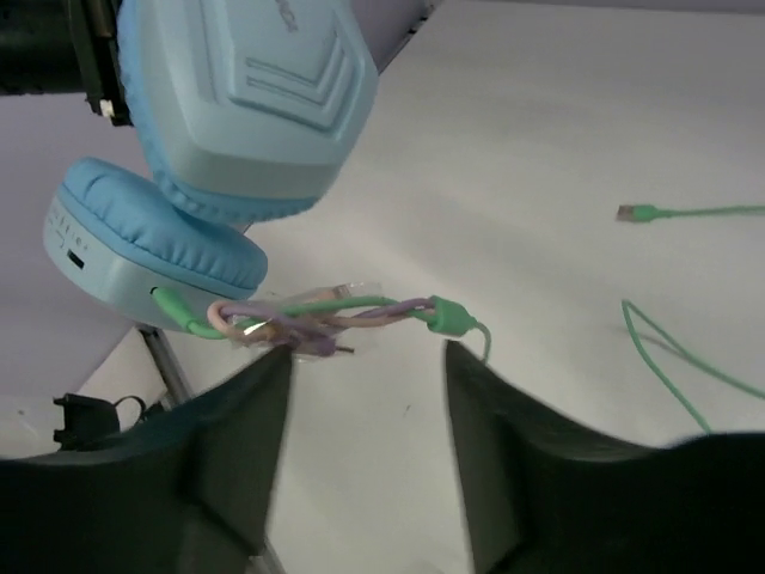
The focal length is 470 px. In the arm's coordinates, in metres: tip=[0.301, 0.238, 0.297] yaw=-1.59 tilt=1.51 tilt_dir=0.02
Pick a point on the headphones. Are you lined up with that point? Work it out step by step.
Headphones: pixel (251, 95)
Where the gripper would land, going straight down: (563, 508)
Offset right in the picture ≈ -0.011 m
Offset up in the picture ≈ 0.072 m
Picture right, in the arm's axes = (cos(yaw), sin(yaw)) = (cos(-1.59), sin(-1.59)) = (-0.019, -1.000)
Picture up, in the arm's axes = (-sin(yaw), cos(yaw)) = (1.000, -0.019)
Move = offset right · picture right + offset up · picture up = -0.011 · (-0.019, -1.000) + 0.072 · (1.000, -0.019) = (0.072, 0.010) m
Target = tip + move = (0.301, 0.238) + (0.072, 0.010) = (0.373, 0.248) m
Length of the move = √(0.072² + 0.010²) = 0.073 m
Lined up (within 0.02 m)? 0.073 ≥ 0.02, so no
